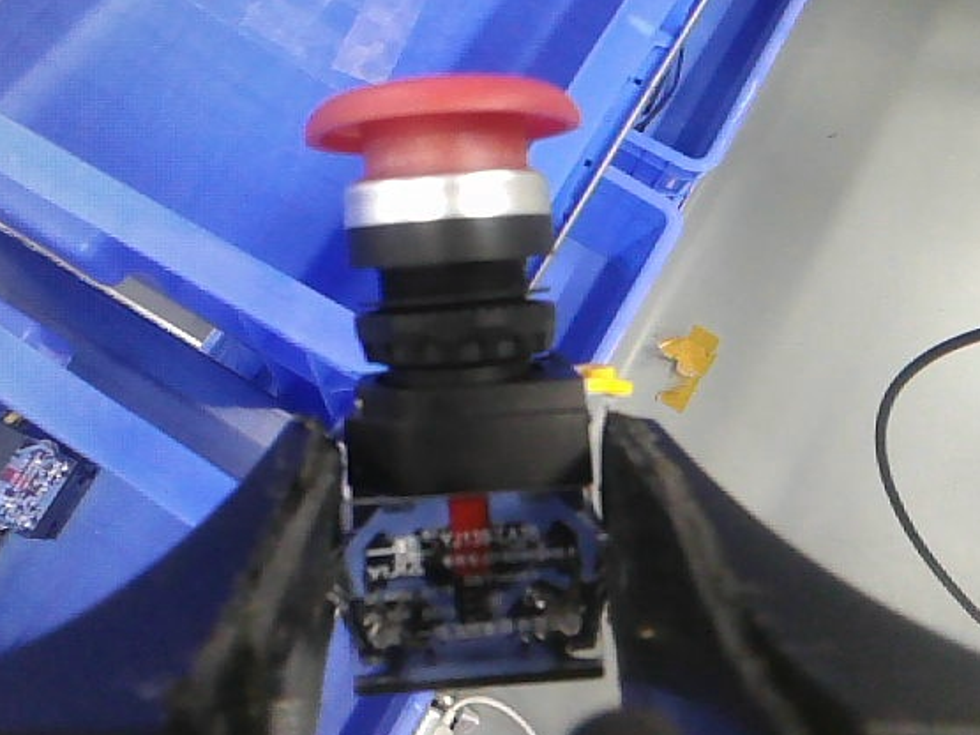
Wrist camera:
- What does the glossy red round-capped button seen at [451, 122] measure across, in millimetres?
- approximately 12mm
